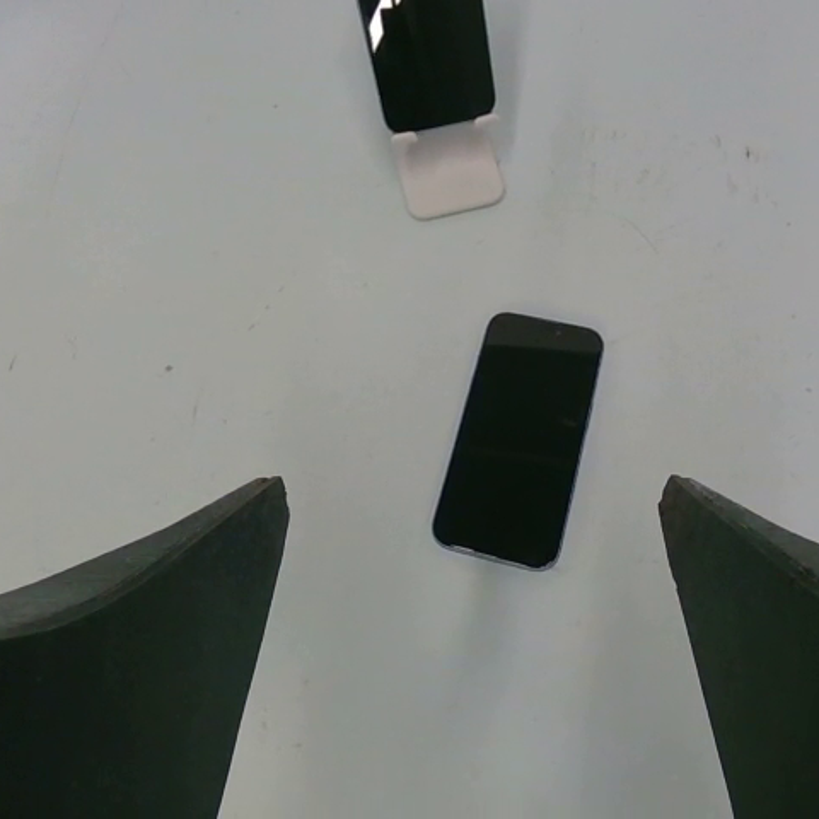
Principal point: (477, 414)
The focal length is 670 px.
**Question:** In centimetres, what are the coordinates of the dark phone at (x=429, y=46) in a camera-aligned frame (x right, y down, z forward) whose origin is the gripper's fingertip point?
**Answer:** (-2.6, -22.9, 23.3)

